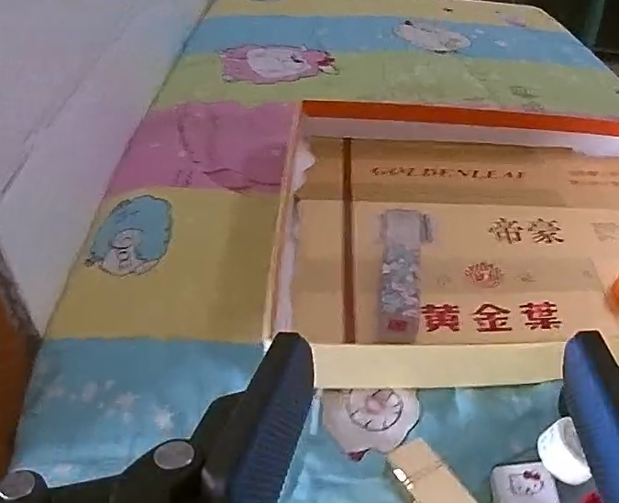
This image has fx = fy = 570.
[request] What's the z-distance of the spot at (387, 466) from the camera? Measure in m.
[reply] 0.221 m
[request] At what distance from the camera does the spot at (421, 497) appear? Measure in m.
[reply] 0.197 m
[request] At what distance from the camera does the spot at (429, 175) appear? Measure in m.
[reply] 0.382 m
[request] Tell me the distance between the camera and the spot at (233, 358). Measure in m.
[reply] 0.268 m
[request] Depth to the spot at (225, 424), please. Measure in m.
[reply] 0.094 m
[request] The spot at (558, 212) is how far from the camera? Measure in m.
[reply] 0.342 m
